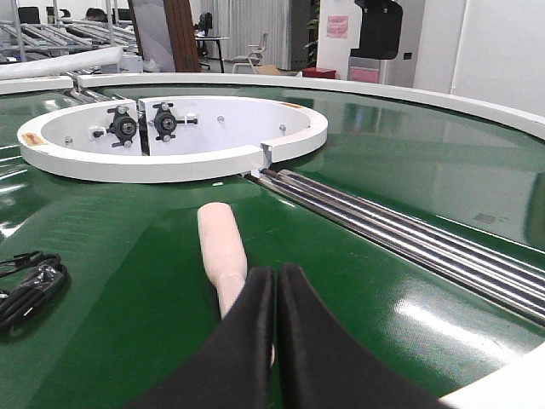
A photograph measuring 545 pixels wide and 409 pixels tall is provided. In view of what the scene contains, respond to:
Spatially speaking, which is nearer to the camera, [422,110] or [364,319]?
[364,319]

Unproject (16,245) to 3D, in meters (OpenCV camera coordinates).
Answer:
(-0.295, 0.064, 0.490)

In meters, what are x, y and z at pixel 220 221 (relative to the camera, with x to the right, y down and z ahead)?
(-0.052, 0.031, 0.428)

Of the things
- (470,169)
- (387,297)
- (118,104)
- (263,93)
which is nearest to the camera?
(387,297)

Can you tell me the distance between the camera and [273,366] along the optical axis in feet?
0.36

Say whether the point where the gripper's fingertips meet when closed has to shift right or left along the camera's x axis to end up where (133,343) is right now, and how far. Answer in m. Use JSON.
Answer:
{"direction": "left", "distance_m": 0.114}

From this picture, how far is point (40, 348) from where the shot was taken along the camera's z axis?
34.2 cm

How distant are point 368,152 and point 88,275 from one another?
1.946 ft

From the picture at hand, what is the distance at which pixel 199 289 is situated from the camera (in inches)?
16.44

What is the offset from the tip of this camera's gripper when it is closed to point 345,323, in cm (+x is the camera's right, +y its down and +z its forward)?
(6.4, 8.8, 25.5)

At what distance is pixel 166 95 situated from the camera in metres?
1.45

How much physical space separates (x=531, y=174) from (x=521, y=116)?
39.8cm

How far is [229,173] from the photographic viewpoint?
695 mm

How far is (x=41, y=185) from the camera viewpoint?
0.66m

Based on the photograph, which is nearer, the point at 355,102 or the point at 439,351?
the point at 439,351

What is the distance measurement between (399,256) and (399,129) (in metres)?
0.64

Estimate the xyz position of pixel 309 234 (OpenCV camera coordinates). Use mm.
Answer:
(46, 55, 526)

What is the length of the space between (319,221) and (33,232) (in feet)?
1.17

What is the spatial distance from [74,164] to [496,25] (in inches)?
132.78

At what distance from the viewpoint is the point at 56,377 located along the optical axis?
31.4 cm

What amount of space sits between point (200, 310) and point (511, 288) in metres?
0.31

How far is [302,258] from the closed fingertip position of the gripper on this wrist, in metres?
0.36

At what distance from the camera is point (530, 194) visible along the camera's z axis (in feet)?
2.19

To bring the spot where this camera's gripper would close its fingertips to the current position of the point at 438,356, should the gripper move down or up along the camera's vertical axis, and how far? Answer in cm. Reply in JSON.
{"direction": "down", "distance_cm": 10.3}

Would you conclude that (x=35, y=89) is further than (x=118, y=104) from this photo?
Yes

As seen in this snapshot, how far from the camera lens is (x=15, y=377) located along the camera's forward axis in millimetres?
314

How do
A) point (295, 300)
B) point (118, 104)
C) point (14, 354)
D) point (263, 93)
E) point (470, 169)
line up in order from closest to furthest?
point (295, 300) < point (14, 354) < point (470, 169) < point (118, 104) < point (263, 93)
